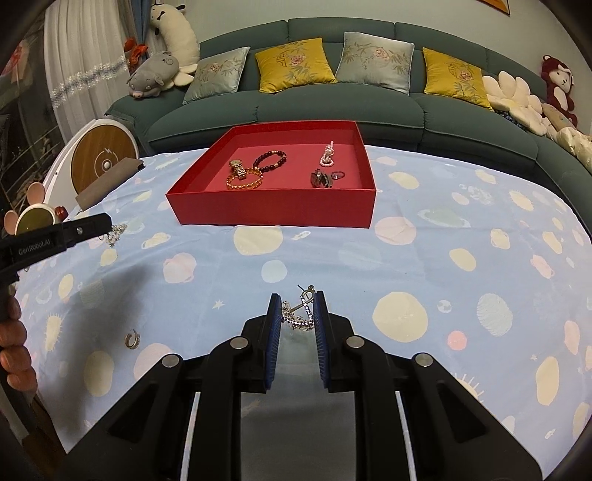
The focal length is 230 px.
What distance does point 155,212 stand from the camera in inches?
12.08

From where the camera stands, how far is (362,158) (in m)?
0.28

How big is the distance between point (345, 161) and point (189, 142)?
965mm

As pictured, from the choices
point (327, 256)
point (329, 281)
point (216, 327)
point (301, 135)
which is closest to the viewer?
point (216, 327)

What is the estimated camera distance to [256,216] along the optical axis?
24.7 cm

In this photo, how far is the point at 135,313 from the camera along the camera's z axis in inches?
7.22

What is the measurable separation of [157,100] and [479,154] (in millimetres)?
1745

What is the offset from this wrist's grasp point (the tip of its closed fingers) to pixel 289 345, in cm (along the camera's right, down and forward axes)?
(-0.6, 4.3, 3.0)

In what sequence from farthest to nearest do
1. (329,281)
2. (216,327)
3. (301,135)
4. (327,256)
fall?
(301,135)
(327,256)
(329,281)
(216,327)

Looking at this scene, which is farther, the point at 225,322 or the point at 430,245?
the point at 430,245

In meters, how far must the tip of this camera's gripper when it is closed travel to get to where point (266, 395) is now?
0.08

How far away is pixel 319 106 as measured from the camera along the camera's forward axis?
2.614 feet

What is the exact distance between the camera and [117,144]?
863 mm

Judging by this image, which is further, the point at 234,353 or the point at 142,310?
the point at 142,310

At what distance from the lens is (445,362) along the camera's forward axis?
0.13 meters

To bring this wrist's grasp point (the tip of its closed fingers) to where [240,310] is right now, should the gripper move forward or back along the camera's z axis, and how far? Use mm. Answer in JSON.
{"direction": "forward", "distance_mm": 55}

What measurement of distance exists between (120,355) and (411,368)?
236 millimetres

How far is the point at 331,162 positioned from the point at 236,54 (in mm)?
1332

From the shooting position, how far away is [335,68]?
1014 millimetres

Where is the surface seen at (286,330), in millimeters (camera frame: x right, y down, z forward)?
(-8, 71, 168)

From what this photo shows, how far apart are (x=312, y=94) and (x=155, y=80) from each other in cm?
92.2

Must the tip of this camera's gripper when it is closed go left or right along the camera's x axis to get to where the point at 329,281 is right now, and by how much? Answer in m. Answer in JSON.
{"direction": "right", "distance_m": 0.028}

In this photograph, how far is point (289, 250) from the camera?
22.7 centimetres

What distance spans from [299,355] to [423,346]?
0.10 meters

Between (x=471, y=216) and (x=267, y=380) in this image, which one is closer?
(x=267, y=380)

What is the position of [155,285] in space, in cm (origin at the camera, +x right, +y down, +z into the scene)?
(-15.1, 4.8, 20.8)

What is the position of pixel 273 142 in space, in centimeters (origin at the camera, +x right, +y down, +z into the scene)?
(-4.4, -19.1, 41.5)
